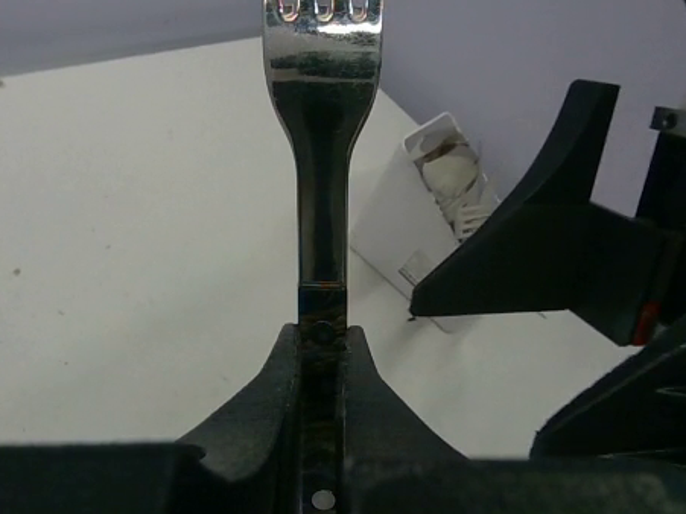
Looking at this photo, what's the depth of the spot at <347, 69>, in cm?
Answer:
11.8 centimeters
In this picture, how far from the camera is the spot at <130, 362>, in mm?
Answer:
433 millimeters
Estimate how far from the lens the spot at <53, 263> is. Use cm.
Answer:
46.1 centimeters
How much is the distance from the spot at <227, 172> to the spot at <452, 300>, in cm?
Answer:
40.0 centimeters
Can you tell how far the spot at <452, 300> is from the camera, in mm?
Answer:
247 millimeters
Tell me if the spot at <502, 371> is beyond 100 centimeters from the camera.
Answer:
no
